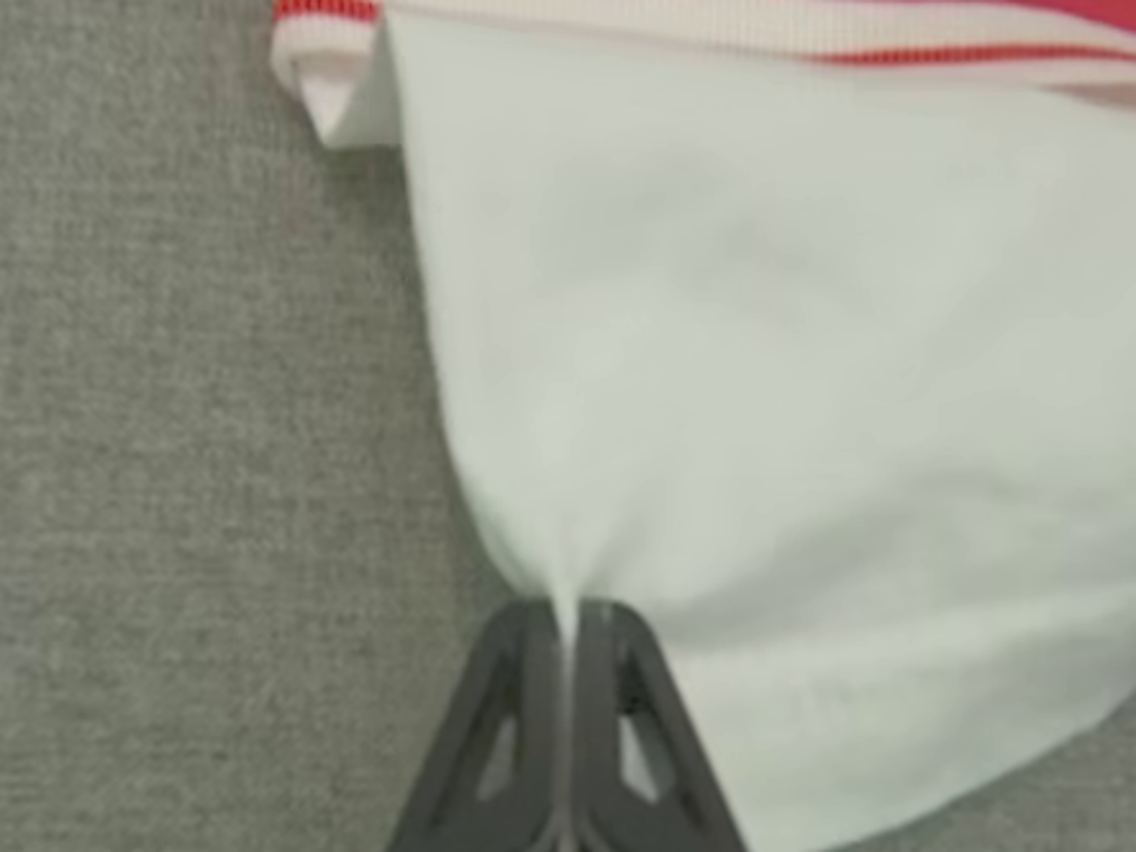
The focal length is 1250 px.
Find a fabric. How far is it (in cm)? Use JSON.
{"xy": [955, 375], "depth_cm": 11.9}
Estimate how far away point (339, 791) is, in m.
0.124
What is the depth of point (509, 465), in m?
0.110
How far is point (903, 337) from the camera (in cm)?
12.0
